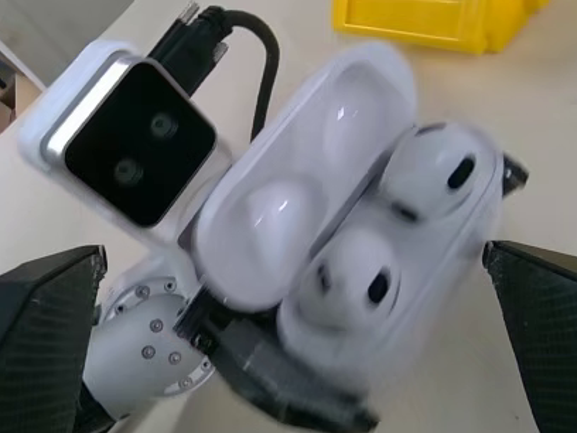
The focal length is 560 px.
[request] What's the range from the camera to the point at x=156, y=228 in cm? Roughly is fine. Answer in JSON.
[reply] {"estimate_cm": 17}
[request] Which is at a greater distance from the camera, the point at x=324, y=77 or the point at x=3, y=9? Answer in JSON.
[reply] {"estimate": "point at x=3, y=9"}
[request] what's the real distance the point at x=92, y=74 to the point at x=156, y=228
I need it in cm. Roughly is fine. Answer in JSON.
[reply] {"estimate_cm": 5}
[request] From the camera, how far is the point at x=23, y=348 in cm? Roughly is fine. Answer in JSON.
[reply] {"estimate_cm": 7}
